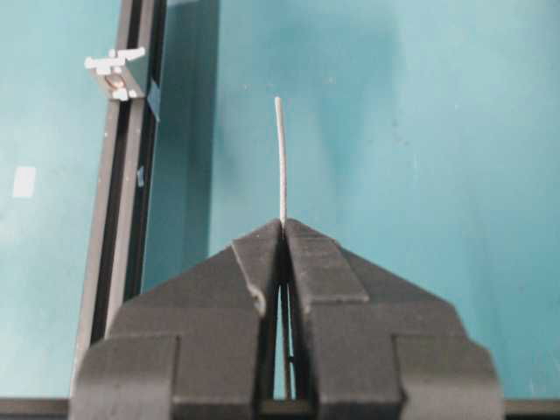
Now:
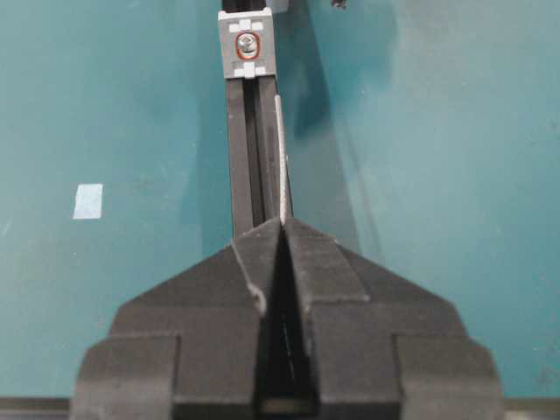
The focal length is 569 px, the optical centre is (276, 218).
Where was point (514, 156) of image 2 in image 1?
[349, 153]
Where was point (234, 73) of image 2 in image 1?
[113, 96]
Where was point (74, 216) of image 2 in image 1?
[13, 194]
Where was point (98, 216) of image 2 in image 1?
[31, 196]
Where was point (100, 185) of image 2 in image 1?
[33, 168]
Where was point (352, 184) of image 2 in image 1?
[216, 174]
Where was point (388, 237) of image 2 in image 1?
[233, 220]
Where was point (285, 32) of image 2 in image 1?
[193, 27]
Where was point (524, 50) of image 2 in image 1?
[392, 47]
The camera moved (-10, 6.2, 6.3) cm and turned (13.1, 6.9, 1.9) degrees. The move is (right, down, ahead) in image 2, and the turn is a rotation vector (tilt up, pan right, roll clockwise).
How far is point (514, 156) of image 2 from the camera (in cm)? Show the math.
In image 1: (349, 153)
Lens distortion: small
With the camera's turn undone = (349, 153) rotated by (-13.1, -6.9, -1.9) degrees = (280, 283)
Parallax in x = 280 - 514 = -234 px
Pixels from centre = 280 - 276 = 4 px
Depth = (focal length · move right - pixels from centre · move ahead) / parallax = (569 · (-10) - 4 · 6.3) / (-234) = (-5690 - 25.2) / (-234) = -5715.2 / (-234) = 24.4 cm
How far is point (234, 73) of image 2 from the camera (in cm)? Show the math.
In image 1: (113, 96)
Lens distortion: small
With the camera's turn undone = (113, 96) rotated by (-13.1, -6.9, -1.9) degrees = (38, 232)
Parallax in x = 38 - 234 = -196 px
Pixels from centre = 38 - 276 = -238 px
Depth = (focal length · move right - pixels from centre · move ahead) / parallax = (569 · (-10) - (-238) · 6.3) / (-196) = (-5690 - (-1499.4)) / (-196) = -4190.6 / (-196) = 21.4 cm
